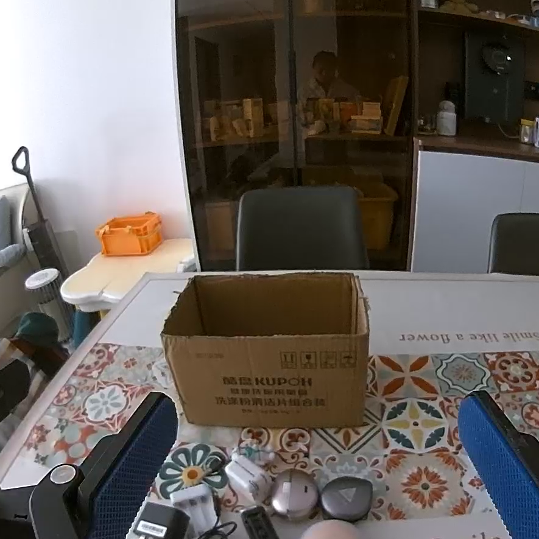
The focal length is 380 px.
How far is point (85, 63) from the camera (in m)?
1.380
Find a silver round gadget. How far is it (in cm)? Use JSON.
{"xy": [293, 494], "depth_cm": 35.0}
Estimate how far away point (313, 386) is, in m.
0.421
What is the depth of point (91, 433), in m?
0.440
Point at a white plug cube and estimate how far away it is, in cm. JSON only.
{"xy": [251, 473], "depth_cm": 35.6}
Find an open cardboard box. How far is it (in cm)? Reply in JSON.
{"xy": [269, 379], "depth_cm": 41.7}
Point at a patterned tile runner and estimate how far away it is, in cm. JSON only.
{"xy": [525, 403], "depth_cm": 47.4}
